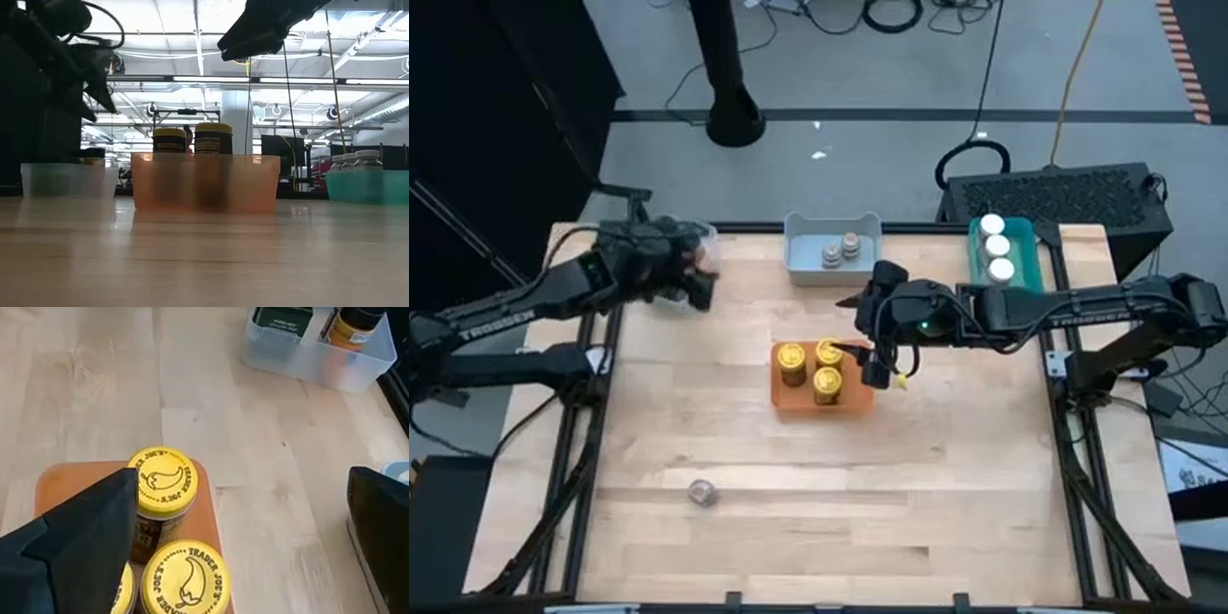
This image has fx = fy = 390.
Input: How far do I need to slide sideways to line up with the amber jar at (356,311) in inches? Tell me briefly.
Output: About 6.4 inches right, I think.
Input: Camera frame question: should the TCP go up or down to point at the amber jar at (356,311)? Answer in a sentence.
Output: Head up to aim at the amber jar at (356,311).
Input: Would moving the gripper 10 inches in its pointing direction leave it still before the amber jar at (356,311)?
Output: yes
